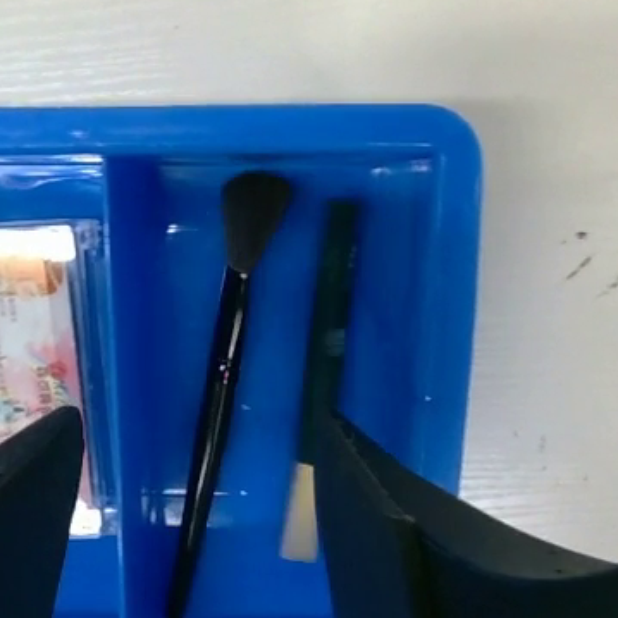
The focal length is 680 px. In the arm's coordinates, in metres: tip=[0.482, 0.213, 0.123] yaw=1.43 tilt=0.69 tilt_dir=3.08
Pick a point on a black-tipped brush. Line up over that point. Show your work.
Black-tipped brush: at (216, 414)
Where the gripper would land: (224, 345)
Error right in the image ~ -0.003 m
Error up in the image ~ -0.026 m
Image right, in the arm's axes = (cos(yaw), sin(yaw)) = (cos(1.43), sin(1.43)) = (0.140, 0.990)
Image up, in the arm's axes = (-sin(yaw), cos(yaw)) = (-0.990, 0.140)
Move = error right * image right + error up * image up = -0.003 * (0.140, 0.990) + (-0.026) * (-0.990, 0.140) = (0.025, -0.007) m
Target = tip + move = (0.482, 0.213) + (0.025, -0.007) = (0.507, 0.206) m
Distance to move = sqrt(0.025**2 + (-0.007)**2) = 0.026 m
Lined up before moving (within 0.02 m)? 0.026 >= 0.02, so no
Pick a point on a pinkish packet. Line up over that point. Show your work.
Pinkish packet: at (9, 362)
Where the gripper would land: (224, 345)
Error right in the image ~ -0.074 m
Error up in the image ~ -0.005 m
Image right, in the arm's axes = (cos(yaw), sin(yaw)) = (cos(1.43), sin(1.43)) = (0.140, 0.990)
Image up, in the arm's axes = (-sin(yaw), cos(yaw)) = (-0.990, 0.140)
Move = error right * image right + error up * image up = -0.074 * (0.140, 0.990) + (-0.005) * (-0.990, 0.140) = (-0.005, -0.074) m
Target = tip + move = (0.482, 0.213) + (-0.005, -0.074) = (0.477, 0.139) m
Distance to move = sqrt((-0.005)**2 + (-0.074)**2) = 0.074 m
Lined up before moving (within 0.02 m)? 0.074 >= 0.02, so no
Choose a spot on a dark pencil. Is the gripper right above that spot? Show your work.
Dark pencil: at (326, 362)
Where the gripper would land: (224, 345)
Error right in the image ~ 0.035 m
Error up in the image ~ -0.006 m
Image right, in the arm's axes = (cos(yaw), sin(yaw)) = (cos(1.43), sin(1.43)) = (0.140, 0.990)
Image up, in the arm's axes = (-sin(yaw), cos(yaw)) = (-0.990, 0.140)
Move = error right * image right + error up * image up = 0.035 * (0.140, 0.990) + (-0.006) * (-0.990, 0.140) = (0.011, 0.034) m
Target = tip + move = (0.482, 0.213) + (0.011, 0.034) = (0.493, 0.247) m
Distance to move = sqrt(0.011**2 + 0.034**2) = 0.036 m
Lined up (within 0.02 m)? 0.036 >= 0.02, so no
